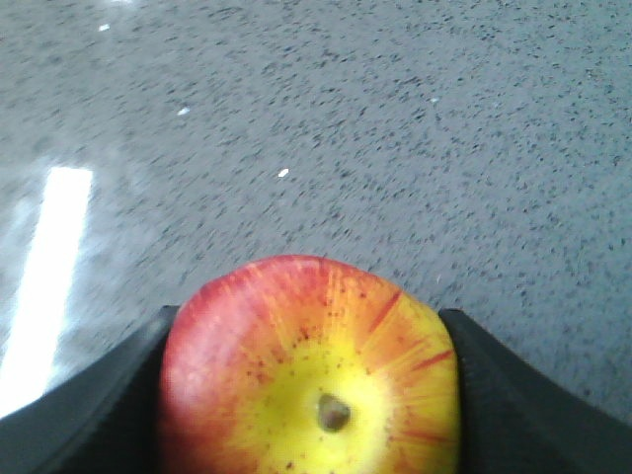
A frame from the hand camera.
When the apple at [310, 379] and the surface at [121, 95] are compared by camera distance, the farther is the surface at [121, 95].
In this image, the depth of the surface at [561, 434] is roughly 0.066 metres.
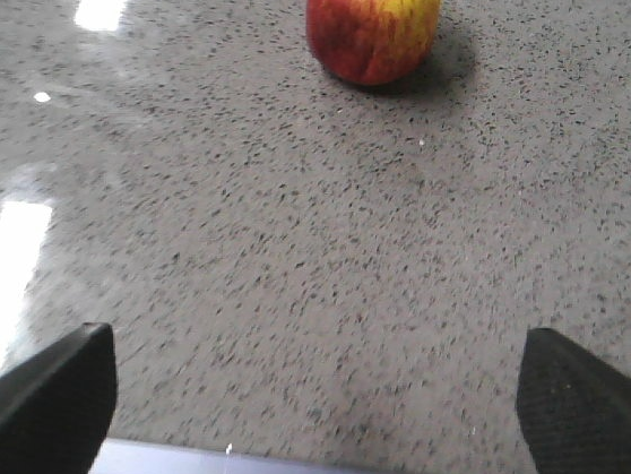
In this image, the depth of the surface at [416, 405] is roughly 0.242 metres.
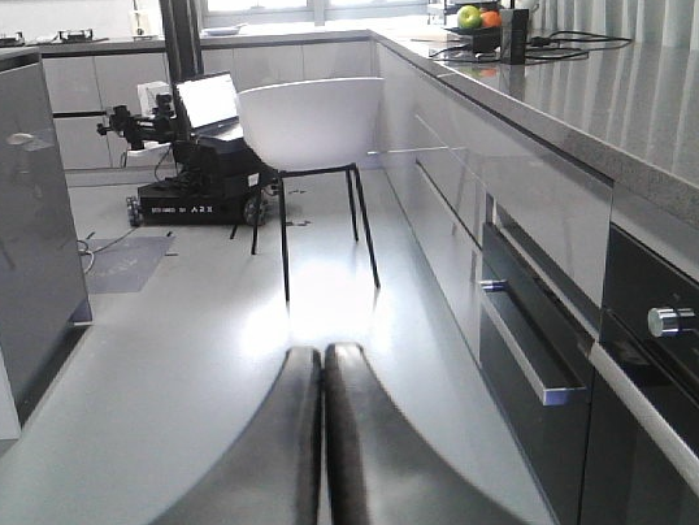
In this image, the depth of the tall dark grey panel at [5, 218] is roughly 1.639 metres.
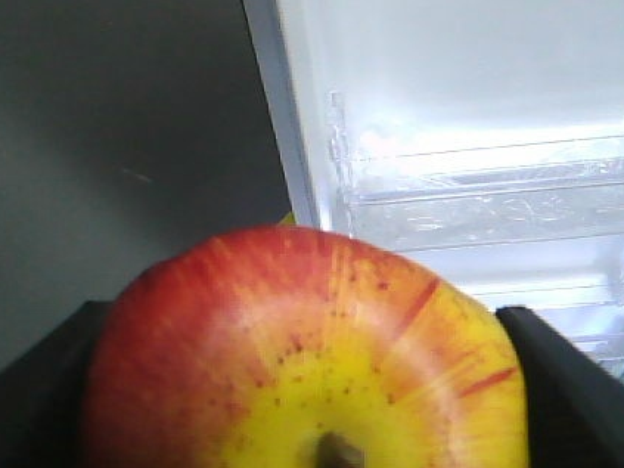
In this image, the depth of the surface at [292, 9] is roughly 0.348 metres.
